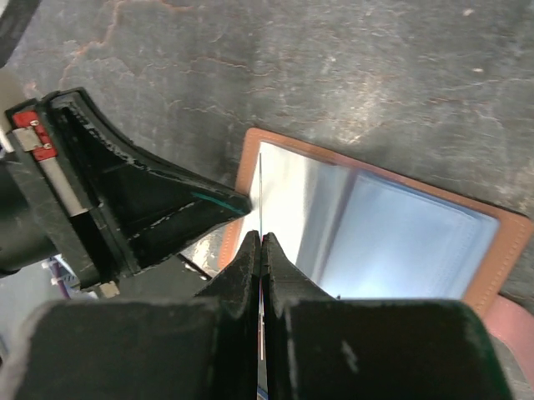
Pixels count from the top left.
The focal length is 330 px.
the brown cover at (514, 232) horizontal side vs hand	right
